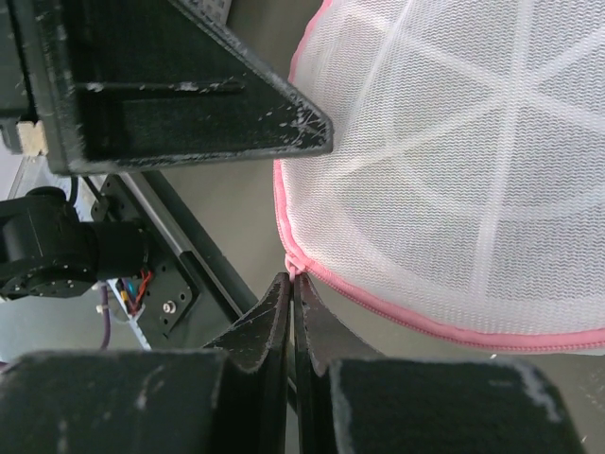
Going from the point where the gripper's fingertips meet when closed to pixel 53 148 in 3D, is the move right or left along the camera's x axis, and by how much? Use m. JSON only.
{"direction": "left", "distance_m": 0.064}

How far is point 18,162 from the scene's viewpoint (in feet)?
1.896

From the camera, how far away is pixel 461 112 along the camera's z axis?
4.71 inches

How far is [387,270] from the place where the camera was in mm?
134

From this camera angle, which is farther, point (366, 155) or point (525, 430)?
point (366, 155)

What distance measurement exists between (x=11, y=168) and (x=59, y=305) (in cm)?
23.5

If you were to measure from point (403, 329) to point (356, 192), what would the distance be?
0.546 feet

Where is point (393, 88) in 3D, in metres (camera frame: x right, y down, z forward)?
(0.033, -0.051, 0.132)

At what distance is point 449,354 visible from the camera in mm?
253

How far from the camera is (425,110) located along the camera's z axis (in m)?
0.126

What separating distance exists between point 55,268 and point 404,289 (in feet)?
0.984

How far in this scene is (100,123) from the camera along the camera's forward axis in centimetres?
11.0

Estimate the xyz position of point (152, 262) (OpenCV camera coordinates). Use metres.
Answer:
(-0.163, 0.035, 0.402)

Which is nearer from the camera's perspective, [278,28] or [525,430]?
[525,430]

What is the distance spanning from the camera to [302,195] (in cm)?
14.3

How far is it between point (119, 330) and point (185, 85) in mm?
426

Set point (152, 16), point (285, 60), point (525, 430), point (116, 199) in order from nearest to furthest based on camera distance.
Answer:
point (525, 430)
point (152, 16)
point (285, 60)
point (116, 199)

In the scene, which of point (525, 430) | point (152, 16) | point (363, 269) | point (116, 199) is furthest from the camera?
point (116, 199)

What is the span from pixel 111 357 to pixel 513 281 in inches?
4.74

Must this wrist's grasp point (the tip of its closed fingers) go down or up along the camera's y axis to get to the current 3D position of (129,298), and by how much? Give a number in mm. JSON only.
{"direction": "down", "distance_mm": 61}

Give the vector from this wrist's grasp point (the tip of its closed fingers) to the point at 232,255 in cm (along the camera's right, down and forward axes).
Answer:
(-6.4, 0.4, 20.6)

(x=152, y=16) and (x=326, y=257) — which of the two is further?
(x=326, y=257)

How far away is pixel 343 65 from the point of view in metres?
0.144

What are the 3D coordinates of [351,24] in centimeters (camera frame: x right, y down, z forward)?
(1.9, -8.0, 14.4)

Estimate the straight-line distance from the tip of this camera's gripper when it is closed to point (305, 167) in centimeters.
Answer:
4.5

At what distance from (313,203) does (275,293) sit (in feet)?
0.136

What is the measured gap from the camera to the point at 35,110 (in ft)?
0.340
